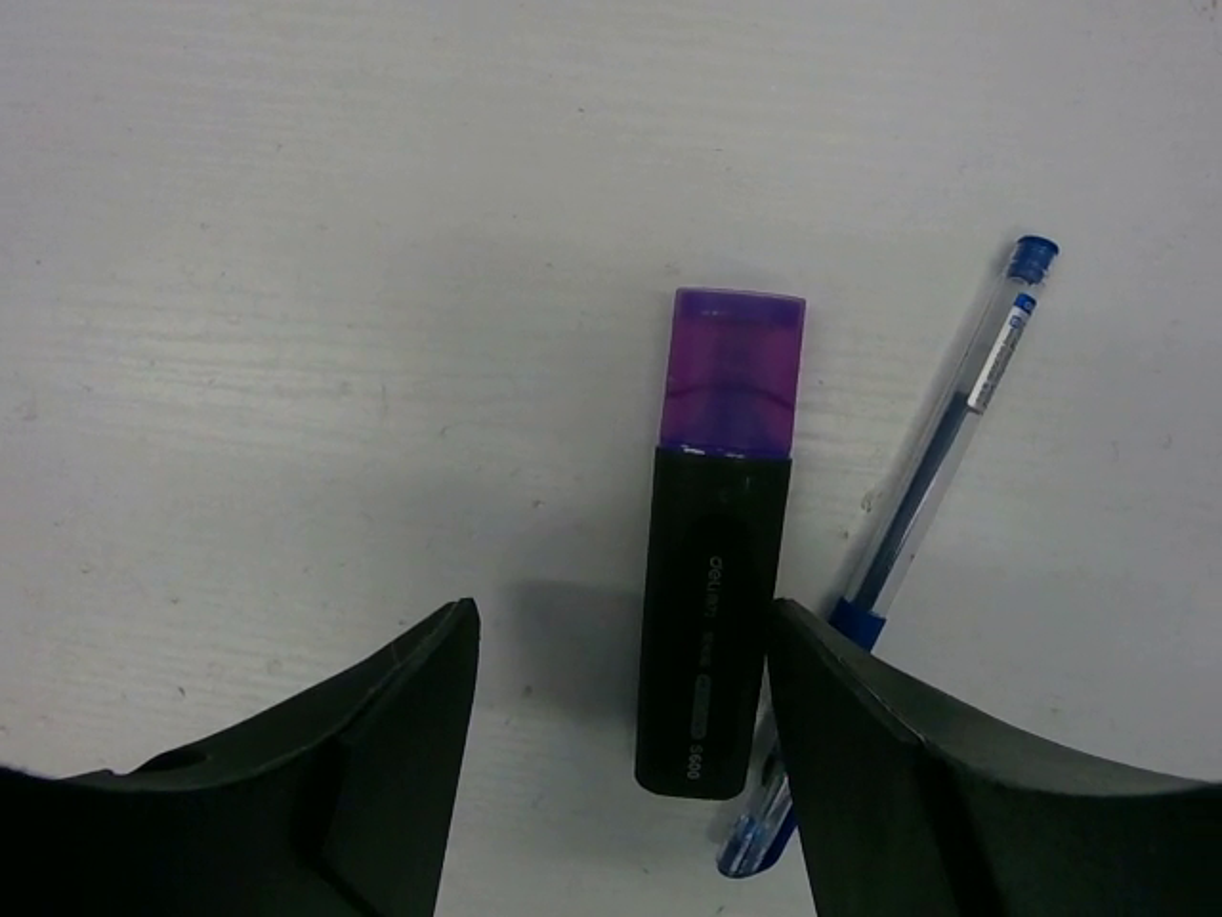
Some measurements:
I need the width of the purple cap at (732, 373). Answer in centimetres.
About 2.6 cm across.

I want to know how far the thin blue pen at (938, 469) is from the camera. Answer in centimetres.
Maybe 16.0 cm.

